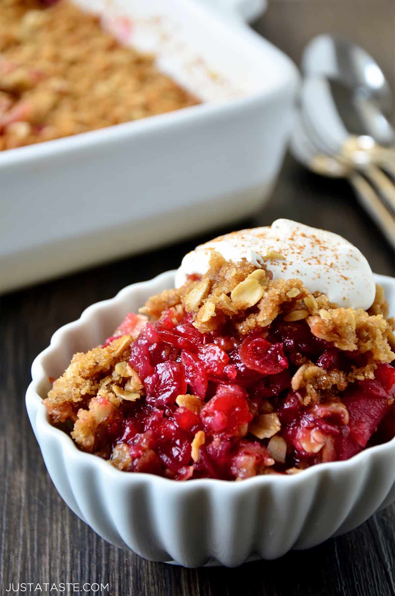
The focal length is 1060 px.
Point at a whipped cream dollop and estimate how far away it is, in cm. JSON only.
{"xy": [295, 260], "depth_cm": 30.6}
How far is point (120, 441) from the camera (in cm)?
29.0
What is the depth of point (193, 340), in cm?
30.1
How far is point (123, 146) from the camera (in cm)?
40.2
